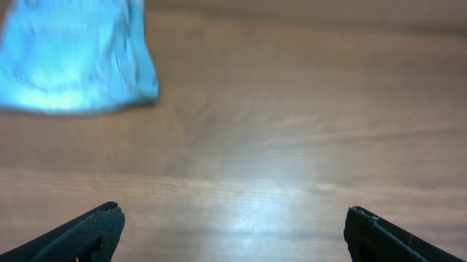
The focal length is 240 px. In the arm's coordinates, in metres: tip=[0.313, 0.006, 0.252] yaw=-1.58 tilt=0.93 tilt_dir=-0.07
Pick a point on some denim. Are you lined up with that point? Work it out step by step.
Denim: pixel (73, 59)
Where the gripper would land if lowered straight down: (215, 240)
Offset right in the picture ≈ -0.256 m
Offset up in the picture ≈ 0.275 m
Picture right, in the arm's axes = (cos(yaw), sin(yaw)) = (cos(-1.58), sin(-1.58)) = (-0.009, -1.000)
Picture up, in the arm's axes = (-sin(yaw), cos(yaw)) = (1.000, -0.009)
Move = offset right × picture right + offset up × picture up = -0.256 × (-0.009, -1.000) + 0.275 × (1.000, -0.009) = (0.277, 0.254) m
Target = tip + move = (0.313, 0.006) + (0.277, 0.254) = (0.590, 0.260) m
Length of the move = √(0.277² + 0.254²) = 0.376 m
Lined up (within 0.02 m)? 0.376 ≥ 0.02, so no
